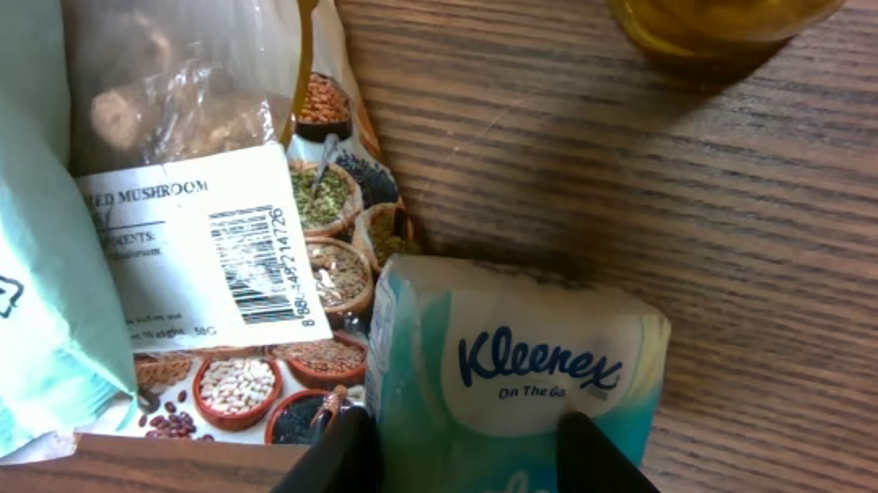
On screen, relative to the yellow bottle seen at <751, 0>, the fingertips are lower.
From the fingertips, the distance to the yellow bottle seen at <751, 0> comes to 3.3 inches.
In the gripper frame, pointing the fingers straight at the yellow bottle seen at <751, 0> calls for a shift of 1.6 inches right and 2.8 inches up.
